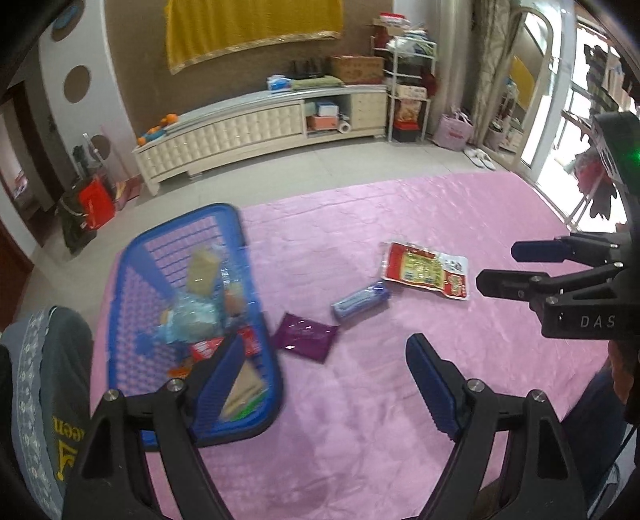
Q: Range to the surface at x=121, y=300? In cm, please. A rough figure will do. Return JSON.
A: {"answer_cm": 21}
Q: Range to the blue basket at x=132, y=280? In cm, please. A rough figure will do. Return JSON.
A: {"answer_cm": 24}
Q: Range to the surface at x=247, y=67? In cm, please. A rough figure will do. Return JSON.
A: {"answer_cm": 117}
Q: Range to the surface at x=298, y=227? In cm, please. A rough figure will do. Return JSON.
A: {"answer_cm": 43}
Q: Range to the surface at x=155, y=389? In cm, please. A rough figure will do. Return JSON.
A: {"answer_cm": 20}
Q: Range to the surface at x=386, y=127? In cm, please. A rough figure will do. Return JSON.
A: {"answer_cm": 151}
